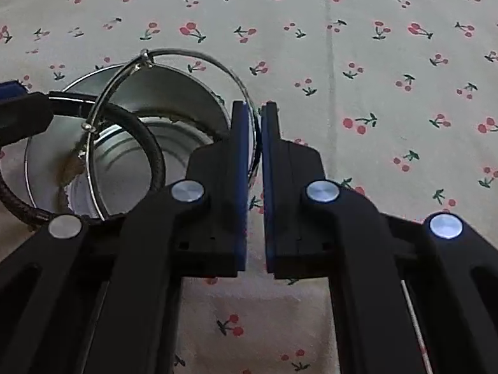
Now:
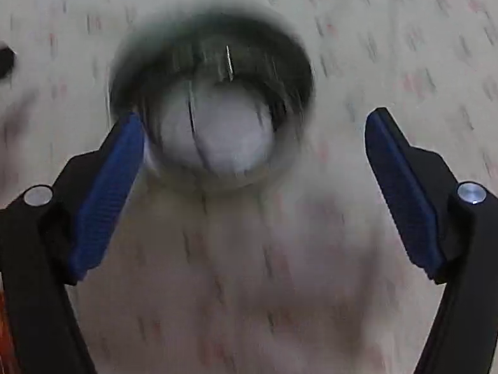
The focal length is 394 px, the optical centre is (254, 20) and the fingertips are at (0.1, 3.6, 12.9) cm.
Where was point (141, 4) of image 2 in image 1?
[68, 55]
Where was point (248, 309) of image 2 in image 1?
[207, 366]
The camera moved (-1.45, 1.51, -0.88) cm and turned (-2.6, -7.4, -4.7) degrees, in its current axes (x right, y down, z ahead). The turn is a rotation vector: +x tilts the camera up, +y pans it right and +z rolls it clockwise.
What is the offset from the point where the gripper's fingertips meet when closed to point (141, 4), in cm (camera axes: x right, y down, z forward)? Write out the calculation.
Match in image 1: (68, 55)
Lens distortion: too large to triangulate
Depth ≈ 26.4 cm
Right of the camera ≈ -7.8 cm
Down from the camera ≈ -1.1 cm
Offset = (right, down, depth) - fingertips = (-7.8, -1.1, 26.4) - (0.1, 3.6, 12.9) = (-7.9, -4.7, 13.5) cm
Between the fingers? no
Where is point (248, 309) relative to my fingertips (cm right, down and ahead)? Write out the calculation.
Match in image 1: (207, 366)
Lens distortion: too large to triangulate
Depth ≈ 13.8 cm
Right of the camera ≈ -0.2 cm
Down from the camera ≈ 12.6 cm
Offset = (right, down, depth) - fingertips = (-0.2, 12.6, 13.8) - (0.1, 3.6, 12.9) = (-0.3, 9.0, 0.9) cm
Between the fingers? no
